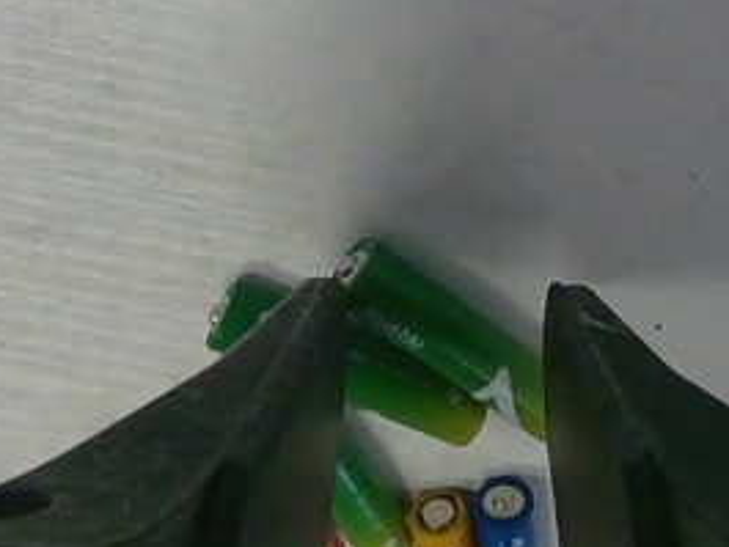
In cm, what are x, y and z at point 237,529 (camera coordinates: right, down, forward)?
(-0.8, 1.7, 7.6)

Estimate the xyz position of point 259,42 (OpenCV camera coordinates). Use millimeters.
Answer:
(-13, -29, 134)

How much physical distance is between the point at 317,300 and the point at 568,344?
0.104 feet

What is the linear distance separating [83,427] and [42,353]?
18 mm

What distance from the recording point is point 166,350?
0.17 metres

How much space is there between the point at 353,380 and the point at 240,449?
2.87 inches

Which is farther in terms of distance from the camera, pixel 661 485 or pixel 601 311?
pixel 601 311

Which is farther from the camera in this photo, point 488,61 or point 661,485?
point 488,61

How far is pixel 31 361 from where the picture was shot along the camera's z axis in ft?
0.59

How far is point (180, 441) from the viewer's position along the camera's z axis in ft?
0.30

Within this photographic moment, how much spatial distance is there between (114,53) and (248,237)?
3.3 centimetres

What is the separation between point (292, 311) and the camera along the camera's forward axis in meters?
0.13

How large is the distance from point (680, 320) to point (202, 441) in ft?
0.30

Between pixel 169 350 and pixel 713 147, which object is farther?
pixel 169 350

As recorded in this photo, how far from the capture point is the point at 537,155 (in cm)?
14.2

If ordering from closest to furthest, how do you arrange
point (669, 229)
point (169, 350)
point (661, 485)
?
point (661, 485), point (669, 229), point (169, 350)

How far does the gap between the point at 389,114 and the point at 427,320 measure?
33 mm

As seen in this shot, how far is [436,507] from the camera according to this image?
0.19m

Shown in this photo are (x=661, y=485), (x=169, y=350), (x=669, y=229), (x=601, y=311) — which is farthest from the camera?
(x=169, y=350)

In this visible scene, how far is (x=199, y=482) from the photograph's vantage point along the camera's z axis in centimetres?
8.0

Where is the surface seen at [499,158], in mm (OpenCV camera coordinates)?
(18, -15, 143)

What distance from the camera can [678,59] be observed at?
0.424 feet

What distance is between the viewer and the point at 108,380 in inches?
7.12
